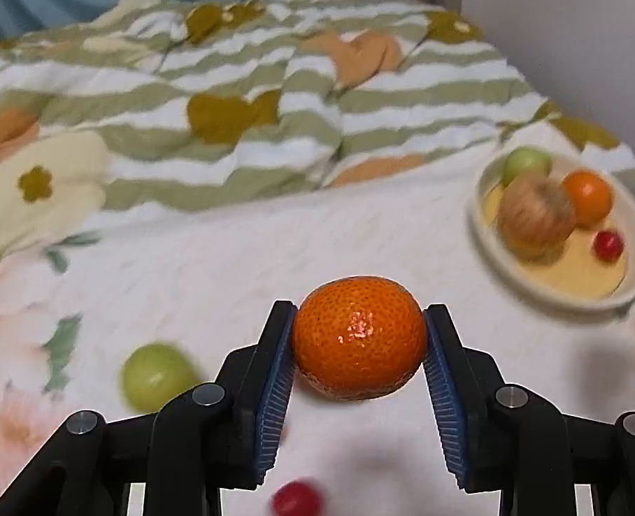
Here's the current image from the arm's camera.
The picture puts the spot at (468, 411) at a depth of 7.2 cm.
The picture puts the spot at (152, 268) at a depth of 35.0 cm.
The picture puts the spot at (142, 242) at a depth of 36.7 cm.
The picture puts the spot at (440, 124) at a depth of 75.0 cm.
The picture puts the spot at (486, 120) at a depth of 74.8 cm.
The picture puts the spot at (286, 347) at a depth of 10.1 cm.
